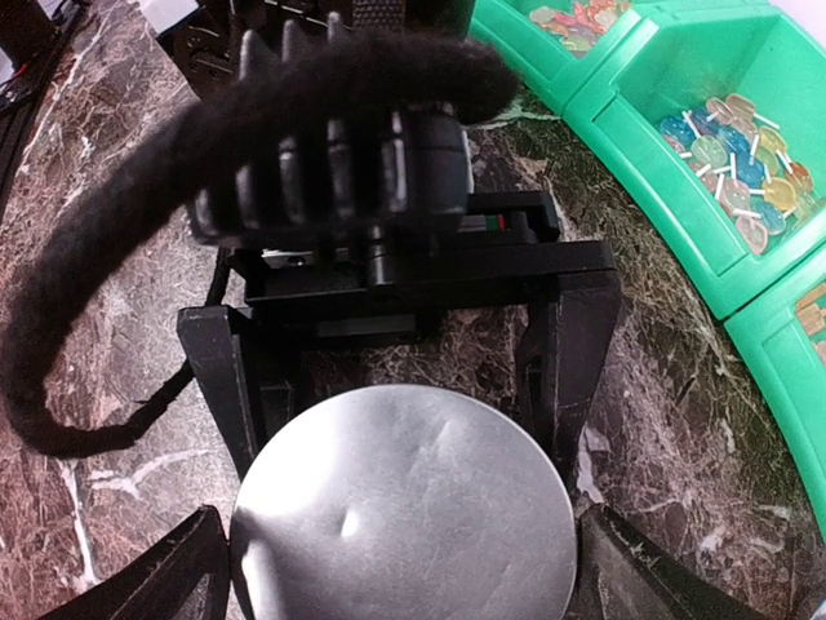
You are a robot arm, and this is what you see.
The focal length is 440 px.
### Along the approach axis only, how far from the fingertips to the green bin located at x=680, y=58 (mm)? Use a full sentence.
For the fingertips to be even with the green bin located at x=680, y=58, the arm must advance 144 mm.

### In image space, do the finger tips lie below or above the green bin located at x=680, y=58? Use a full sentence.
The finger tips appear below the green bin located at x=680, y=58 in the image.

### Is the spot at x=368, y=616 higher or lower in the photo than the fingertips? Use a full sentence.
In the photo, the spot at x=368, y=616 appears lower than the fingertips.

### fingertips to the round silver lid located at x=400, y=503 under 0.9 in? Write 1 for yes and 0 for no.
1

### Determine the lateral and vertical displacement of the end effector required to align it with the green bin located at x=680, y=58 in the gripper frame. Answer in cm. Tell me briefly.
Go 14.0 cm right and 12.9 cm up.

